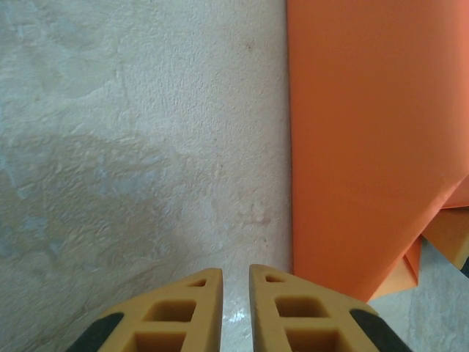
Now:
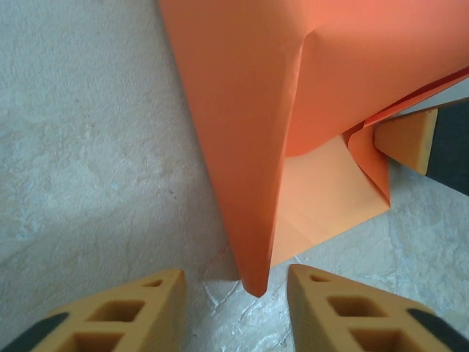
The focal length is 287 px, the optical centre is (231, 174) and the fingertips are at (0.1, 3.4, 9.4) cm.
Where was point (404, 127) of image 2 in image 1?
[452, 223]
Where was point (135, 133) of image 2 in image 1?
[250, 179]
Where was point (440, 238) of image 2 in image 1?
[445, 326]
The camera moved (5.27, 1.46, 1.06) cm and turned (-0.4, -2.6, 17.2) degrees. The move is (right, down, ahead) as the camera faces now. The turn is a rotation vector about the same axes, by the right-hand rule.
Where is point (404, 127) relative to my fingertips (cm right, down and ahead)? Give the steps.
Same point in image 1: (452, 223)
Lens distortion: small
With the camera's turn undone = (452, 223) rotated by (0.4, 2.6, -17.2) degrees = (478, 151)
Disparity in x = 478 - 404 = 74 px
Pixels from centre = 478 - 231 = 247 px
Depth = (focal length × move right - pixels from centre × move ahead) / disparity = (287 × 5.27 - 247 × 1.06) / 74 = (1512.49 - 261.82) / 74 = 1250.67 / 74 = 16.9 cm
Right of the camera = (x - centre x) × depth / focal length = (404 - 231) × 16.9 / 287 = 10.2 cm
Down from the camera = (y - centre y) × depth / focal length = (127 - 174) × 16.9 / 287 = -2.8 cm
Offset = (right, down, depth) - fingertips = (10.2, -2.8, 16.9) - (0.1, 3.4, 9.4) = (10.1, -6.2, 7.5) cm
Between the fingers? no
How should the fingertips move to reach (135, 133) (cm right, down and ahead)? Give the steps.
Same point in image 1: (250, 179)
Lens distortion: small
With the camera's turn undone = (250, 179) rotated by (0.4, 2.6, -17.2) degrees = (263, 169)
Disparity in x = 263 - 135 = 128 px
Pixels from centre = 263 - 231 = 32 px
Depth = (focal length × move right - pixels from centre × move ahead) / disparity = (287 × 5.27 - 32 × 1.06) / 128 = (1512.49 - 33.92) / 128 = 1478.57 / 128 = 11.6 cm
Right of the camera = (x - centre x) × depth / focal length = (135 - 231) × 11.6 / 287 = -3.9 cm
Down from the camera = (y - centre y) × depth / focal length = (133 - 174) × 11.6 / 287 = -1.7 cm
Offset = (right, down, depth) - fingertips = (-3.9, -1.7, 11.6) - (0.1, 3.4, 9.4) = (-4.0, -5.1, 2.2) cm
Between the fingers? no
